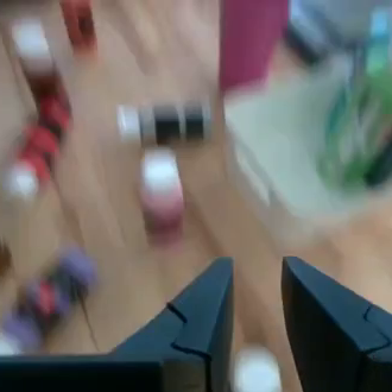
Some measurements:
Prompt: How far is the fingertip position from the translucent white tray at pixel (296, 178)? (in cm)
Response: 31.6 cm

